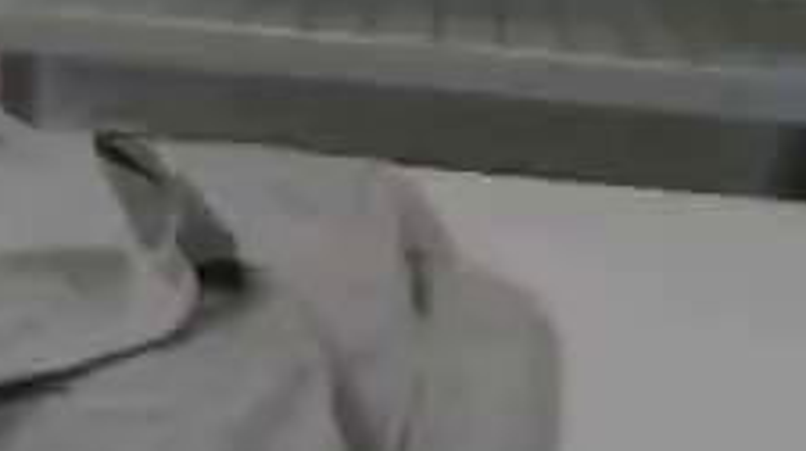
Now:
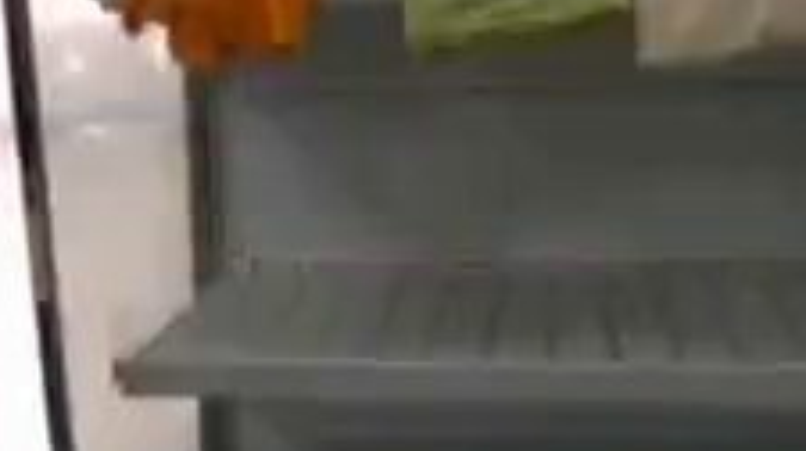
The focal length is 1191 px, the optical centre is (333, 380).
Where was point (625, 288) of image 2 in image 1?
out of view
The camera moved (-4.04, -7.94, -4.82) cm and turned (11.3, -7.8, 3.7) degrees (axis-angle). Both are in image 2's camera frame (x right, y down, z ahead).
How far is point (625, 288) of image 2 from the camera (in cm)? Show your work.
Match in image 1: out of view, so can't triangulate
Depth by eye ≈ 130.6 cm
